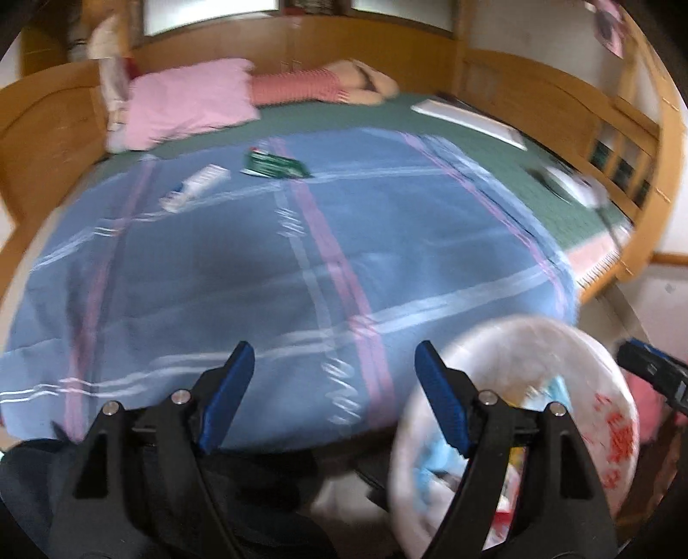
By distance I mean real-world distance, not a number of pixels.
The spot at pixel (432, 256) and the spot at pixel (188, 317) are 0.308 m apart.
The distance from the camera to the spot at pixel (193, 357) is 0.223 m.
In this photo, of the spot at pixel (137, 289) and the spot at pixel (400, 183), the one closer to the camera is the spot at pixel (137, 289).
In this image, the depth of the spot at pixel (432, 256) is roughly 0.332 m.
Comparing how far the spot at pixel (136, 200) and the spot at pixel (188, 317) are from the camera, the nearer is the spot at pixel (188, 317).
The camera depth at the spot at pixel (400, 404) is 0.229 m.
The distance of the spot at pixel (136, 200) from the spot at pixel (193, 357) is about 0.422 m.
